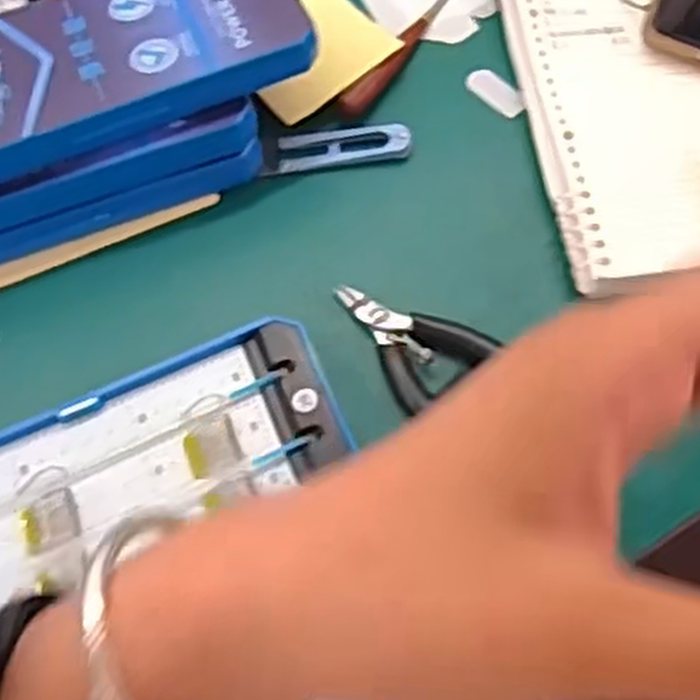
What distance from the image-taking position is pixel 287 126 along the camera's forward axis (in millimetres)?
502

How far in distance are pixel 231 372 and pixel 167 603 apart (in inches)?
9.60

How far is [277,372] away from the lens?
0.441m

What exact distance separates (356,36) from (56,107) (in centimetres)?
16.7

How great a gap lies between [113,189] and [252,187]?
69 mm

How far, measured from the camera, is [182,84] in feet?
1.462

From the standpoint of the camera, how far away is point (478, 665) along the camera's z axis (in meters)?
0.181

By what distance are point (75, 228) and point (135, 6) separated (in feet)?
0.378

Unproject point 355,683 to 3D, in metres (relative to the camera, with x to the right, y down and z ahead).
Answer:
(0.002, 0.061, 0.190)

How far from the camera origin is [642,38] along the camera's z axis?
1.604 feet

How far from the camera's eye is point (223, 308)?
20.01 inches

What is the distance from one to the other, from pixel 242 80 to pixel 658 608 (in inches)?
13.75

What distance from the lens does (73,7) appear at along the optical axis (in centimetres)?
47.3

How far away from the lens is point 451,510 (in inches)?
7.34

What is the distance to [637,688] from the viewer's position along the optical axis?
6.85 inches

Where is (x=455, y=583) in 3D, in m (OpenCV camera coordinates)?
(0.020, 0.042, 0.182)

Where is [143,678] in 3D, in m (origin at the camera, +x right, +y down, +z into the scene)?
(-0.039, 0.062, 0.204)
